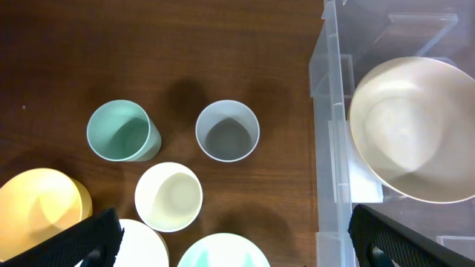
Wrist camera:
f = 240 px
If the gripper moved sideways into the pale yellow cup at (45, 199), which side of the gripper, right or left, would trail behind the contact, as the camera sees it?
right
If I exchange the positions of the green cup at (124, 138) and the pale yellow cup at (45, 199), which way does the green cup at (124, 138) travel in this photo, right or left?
left
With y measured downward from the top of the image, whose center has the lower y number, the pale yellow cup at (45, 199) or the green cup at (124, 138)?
the green cup
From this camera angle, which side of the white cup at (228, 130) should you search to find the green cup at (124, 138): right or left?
left
